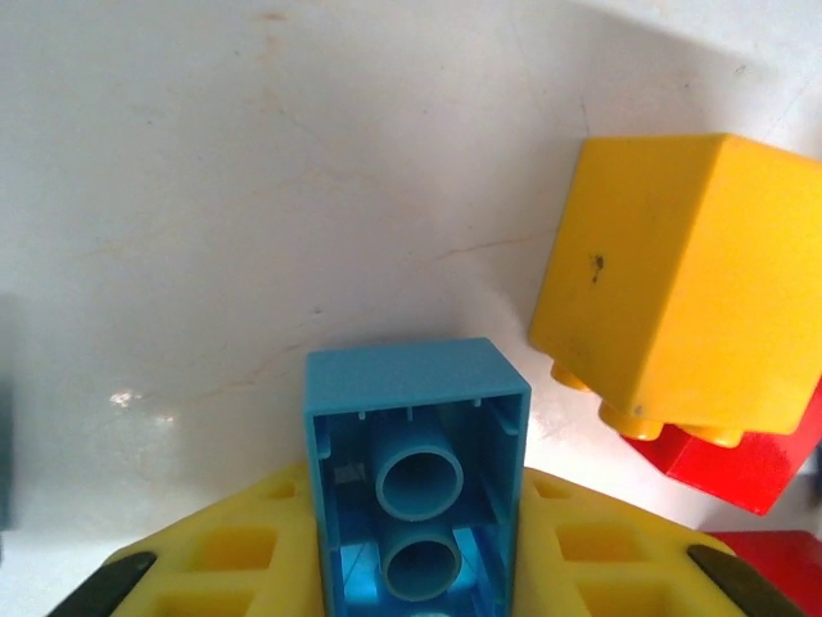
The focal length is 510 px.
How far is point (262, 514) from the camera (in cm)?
7.4
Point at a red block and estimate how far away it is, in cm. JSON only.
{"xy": [749, 474], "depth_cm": 10.1}
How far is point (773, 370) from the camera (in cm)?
7.2
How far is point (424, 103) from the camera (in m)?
0.080
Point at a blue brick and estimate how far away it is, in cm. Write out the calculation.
Location: (415, 427)
Opposite edges: (312, 477), (520, 477)
Span in pixels = 520 − 312 = 208 px
Actual span ≈ 2.9 cm
Depth = focal length × actual span ÷ span in pixels = 510 × 2.9 ÷ 208 = 7.1 cm
